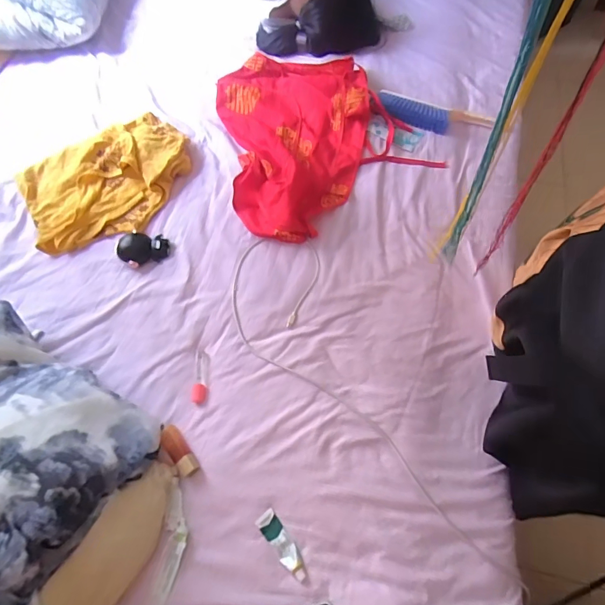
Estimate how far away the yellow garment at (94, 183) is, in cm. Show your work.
Opposite edges: (30, 215), (190, 153)
True size ~ 37.0 cm
Apparent size = sqrt((190 - 30)**2 + (215 - 153)**2) = 172 px
Focal length ~ 420 px
Depth = focal length * true size / apparent size = 420 * 37.0 / 172 = 90.3 cm
